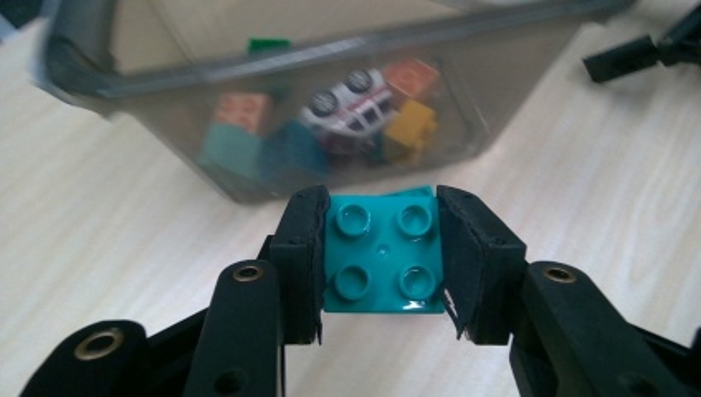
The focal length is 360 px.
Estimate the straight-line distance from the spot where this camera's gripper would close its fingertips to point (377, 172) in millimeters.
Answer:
125

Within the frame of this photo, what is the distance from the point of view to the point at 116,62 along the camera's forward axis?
0.16 metres

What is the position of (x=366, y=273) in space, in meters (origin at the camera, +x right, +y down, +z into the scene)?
(0.004, 0.020, 0.095)

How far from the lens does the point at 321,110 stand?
0.16m

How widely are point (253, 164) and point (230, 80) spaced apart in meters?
0.08

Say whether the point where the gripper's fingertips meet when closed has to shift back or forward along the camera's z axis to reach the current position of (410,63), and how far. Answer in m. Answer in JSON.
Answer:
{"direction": "forward", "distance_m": 0.030}

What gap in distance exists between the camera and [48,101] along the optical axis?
0.30m

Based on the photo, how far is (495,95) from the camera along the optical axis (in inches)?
7.16

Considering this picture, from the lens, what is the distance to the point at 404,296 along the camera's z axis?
0.320ft

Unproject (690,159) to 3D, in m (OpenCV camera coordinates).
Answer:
(0.231, -0.027, 0.242)

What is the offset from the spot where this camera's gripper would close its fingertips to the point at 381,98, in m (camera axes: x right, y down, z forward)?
(0.004, -0.053, 0.048)

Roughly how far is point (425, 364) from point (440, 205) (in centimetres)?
12.7

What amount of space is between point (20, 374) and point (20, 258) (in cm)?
7.5

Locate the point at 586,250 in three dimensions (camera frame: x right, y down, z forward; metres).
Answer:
(0.144, 0.032, 0.218)

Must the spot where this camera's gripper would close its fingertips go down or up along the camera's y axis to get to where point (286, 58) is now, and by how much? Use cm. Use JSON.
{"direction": "up", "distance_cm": 5.5}

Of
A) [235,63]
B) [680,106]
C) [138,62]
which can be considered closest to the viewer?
[235,63]

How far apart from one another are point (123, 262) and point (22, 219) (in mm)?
88

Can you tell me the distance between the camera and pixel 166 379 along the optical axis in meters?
0.06

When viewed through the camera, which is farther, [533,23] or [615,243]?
[615,243]

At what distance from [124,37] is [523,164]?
0.25 metres

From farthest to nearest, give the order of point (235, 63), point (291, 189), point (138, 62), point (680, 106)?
point (680, 106)
point (291, 189)
point (138, 62)
point (235, 63)

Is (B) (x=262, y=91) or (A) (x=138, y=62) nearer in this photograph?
(B) (x=262, y=91)

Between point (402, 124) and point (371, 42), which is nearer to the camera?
point (371, 42)

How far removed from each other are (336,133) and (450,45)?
7.2cm

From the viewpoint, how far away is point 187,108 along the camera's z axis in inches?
5.69

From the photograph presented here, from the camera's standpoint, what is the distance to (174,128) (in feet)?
0.52

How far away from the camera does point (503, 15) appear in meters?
0.13
